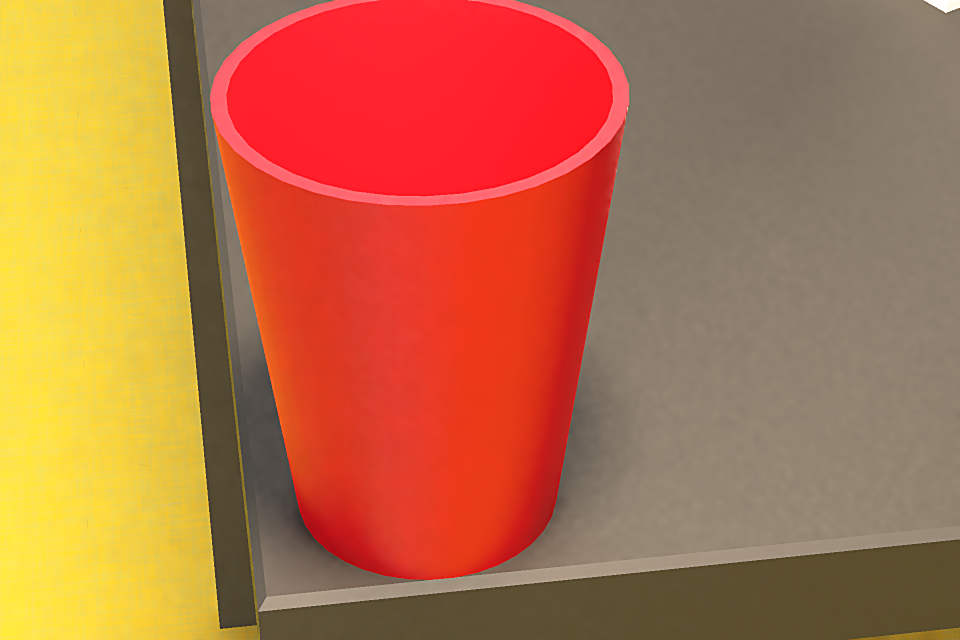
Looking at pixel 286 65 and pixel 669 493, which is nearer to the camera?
pixel 286 65

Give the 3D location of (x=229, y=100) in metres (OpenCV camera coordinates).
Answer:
(-0.048, -0.042, 0.447)

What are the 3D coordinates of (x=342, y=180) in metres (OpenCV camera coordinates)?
(-0.029, -0.029, 0.489)

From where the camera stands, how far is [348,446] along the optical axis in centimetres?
46.0

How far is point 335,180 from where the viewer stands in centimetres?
48.8

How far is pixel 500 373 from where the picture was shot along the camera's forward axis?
0.45 meters

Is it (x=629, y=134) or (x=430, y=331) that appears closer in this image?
(x=430, y=331)

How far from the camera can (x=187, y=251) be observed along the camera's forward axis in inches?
56.93

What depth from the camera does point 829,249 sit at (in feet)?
1.90

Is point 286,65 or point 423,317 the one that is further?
point 286,65

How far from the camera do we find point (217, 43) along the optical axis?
2.167ft

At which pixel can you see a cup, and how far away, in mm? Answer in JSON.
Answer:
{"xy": [422, 291], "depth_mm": 427}

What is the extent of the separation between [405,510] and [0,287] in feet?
5.08

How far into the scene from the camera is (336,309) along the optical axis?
0.43 meters

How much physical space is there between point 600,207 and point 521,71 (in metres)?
0.05

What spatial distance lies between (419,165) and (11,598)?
48.45 inches

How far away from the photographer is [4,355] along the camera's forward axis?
188.9 cm

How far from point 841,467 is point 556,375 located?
0.277ft
